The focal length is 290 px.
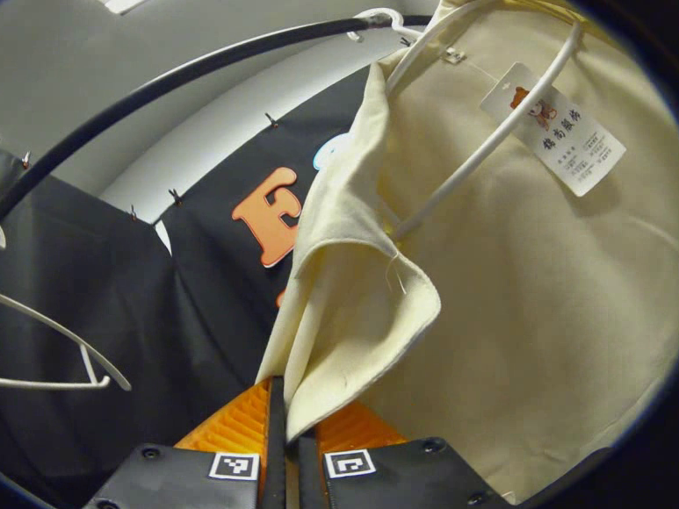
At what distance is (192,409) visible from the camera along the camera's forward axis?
0.56 metres

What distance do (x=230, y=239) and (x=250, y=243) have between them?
9.6 centimetres

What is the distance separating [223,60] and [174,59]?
1.72m

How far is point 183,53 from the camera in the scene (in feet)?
3.51

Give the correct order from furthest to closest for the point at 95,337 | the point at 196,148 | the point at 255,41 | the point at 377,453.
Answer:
the point at 196,148 → the point at 95,337 → the point at 255,41 → the point at 377,453

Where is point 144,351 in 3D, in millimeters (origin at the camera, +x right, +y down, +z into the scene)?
(-499, 304, 570)

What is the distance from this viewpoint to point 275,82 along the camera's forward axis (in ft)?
4.78

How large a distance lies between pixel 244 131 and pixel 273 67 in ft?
2.38

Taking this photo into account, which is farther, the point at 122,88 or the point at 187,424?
the point at 122,88

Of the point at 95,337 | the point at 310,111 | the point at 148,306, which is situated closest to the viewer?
the point at 95,337

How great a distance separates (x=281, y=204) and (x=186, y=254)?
1.494 ft

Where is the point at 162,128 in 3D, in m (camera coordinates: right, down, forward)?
(-1.196, -1.018, 1.489)

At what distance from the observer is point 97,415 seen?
1.064 feet

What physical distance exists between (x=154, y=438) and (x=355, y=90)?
1333 mm

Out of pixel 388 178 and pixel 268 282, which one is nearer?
pixel 388 178

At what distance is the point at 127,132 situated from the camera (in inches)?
51.62

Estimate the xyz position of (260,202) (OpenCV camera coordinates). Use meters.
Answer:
(-0.265, -0.203, 0.912)

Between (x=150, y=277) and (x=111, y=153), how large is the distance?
1.39 meters

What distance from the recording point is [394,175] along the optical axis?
0.15 meters

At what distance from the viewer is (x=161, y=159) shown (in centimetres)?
147.8

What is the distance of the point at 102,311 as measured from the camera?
20.45 inches

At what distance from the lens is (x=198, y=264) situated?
0.95m

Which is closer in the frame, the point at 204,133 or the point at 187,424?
the point at 187,424
